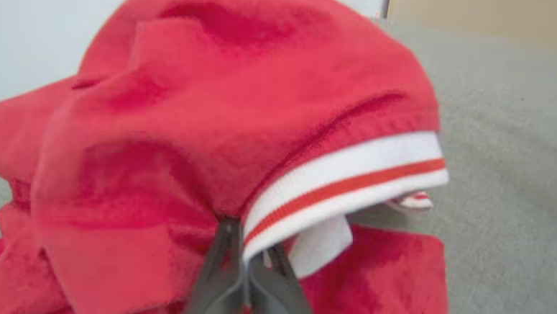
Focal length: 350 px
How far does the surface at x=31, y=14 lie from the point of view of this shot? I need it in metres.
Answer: 0.432 m
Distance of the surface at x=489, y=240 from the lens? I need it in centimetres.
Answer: 18.8 cm
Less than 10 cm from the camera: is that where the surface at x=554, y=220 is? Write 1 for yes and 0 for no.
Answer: 0
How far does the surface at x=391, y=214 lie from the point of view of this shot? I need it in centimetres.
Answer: 19.6 cm
